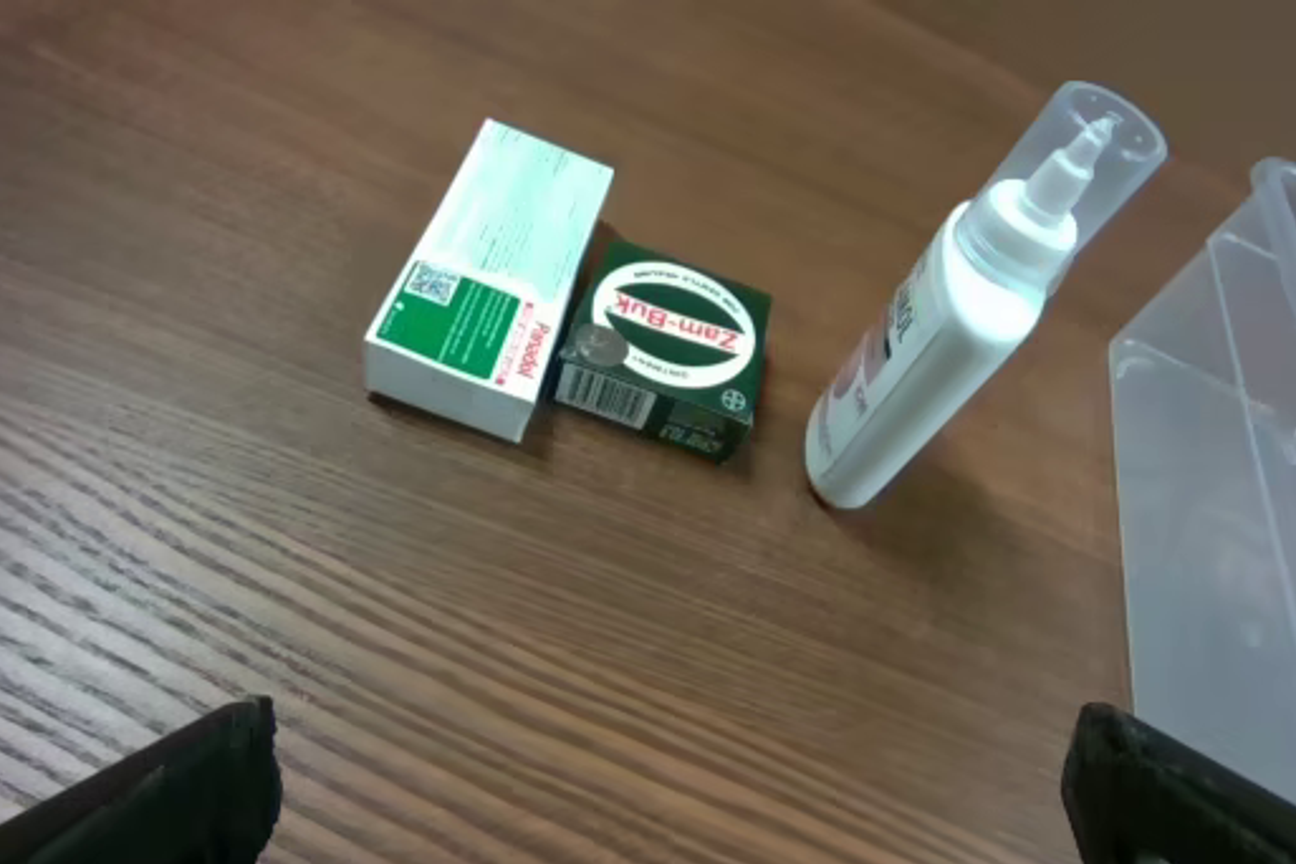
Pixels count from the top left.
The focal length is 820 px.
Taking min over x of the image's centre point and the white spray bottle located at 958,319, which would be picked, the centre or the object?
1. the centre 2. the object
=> 1.
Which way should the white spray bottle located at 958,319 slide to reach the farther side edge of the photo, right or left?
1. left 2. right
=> 1.
